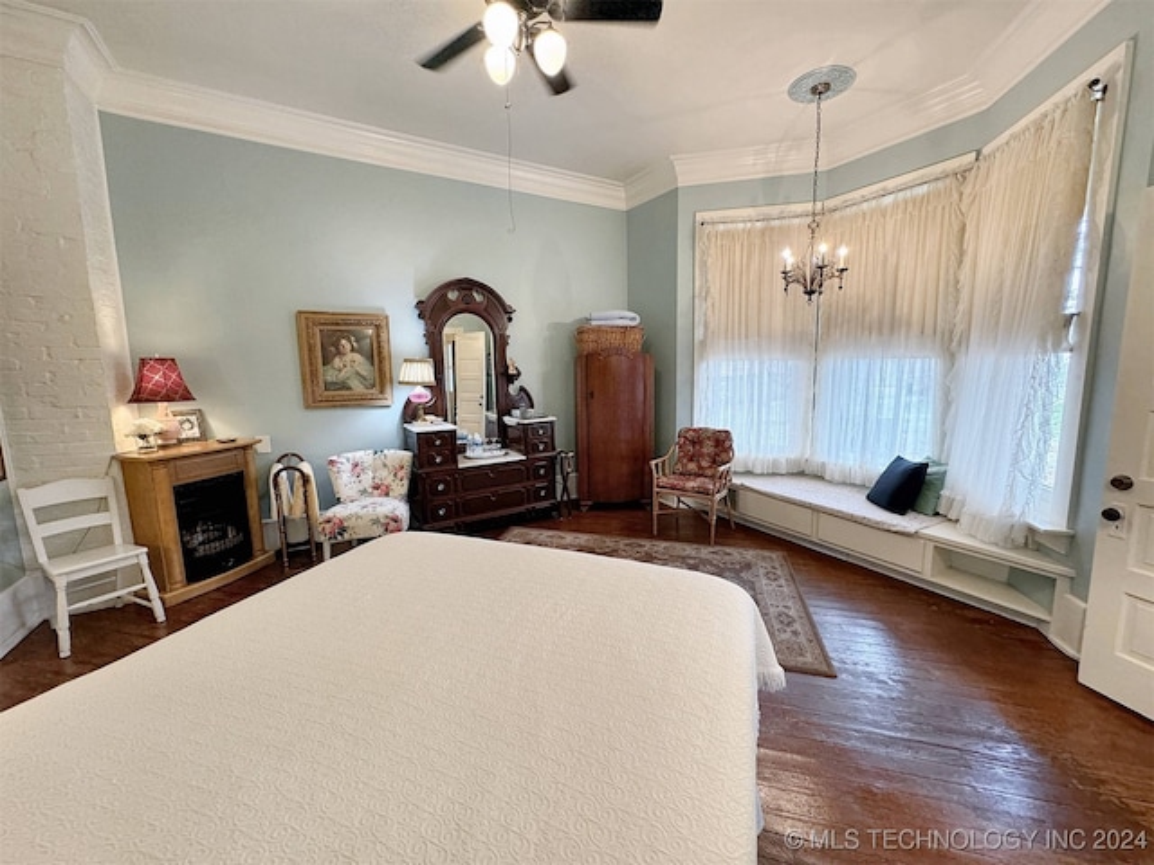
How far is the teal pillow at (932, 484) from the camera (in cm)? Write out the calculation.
Endpoints: (940, 461), (923, 515)
Real size ≈ 37.8 cm
Size in pixels = √((940 − 923)² + (515 − 461)²) = 57 px
Focal length ≈ 460 px
Depth = focal length × real size / size in pixels = 460 × 37.8 / 57 = 305.1 cm
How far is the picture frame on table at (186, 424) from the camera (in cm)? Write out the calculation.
Endpoints: (172, 417), (203, 417)
Real size ≈ 21.0 cm
Size in pixels = 203 − 172 = 31 px
Depth = focal length × real size / size in pixels = 460 × 21.0 / 31 = 311.6 cm
